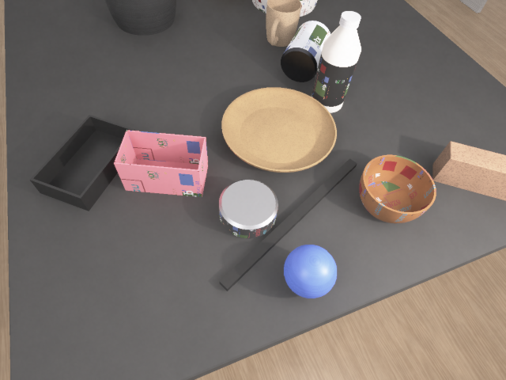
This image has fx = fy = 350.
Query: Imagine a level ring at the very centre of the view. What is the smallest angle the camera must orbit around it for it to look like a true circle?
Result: About 34 deg
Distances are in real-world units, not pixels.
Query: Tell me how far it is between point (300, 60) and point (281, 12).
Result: About 12 cm
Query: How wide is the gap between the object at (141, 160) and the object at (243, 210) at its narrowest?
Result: About 3 cm
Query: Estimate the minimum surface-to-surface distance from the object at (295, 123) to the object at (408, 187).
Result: About 6 cm
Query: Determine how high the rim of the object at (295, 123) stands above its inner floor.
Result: About 2 cm
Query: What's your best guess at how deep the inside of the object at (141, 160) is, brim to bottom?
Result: About 6 cm
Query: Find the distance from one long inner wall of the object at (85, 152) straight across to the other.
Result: About 8 cm
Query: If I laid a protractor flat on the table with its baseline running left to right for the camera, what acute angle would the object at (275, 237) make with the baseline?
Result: About 46 deg
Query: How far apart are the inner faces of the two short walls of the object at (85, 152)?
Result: About 14 cm
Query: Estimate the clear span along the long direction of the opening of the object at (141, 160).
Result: About 11 cm
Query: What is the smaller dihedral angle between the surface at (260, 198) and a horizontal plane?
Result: About 0 deg
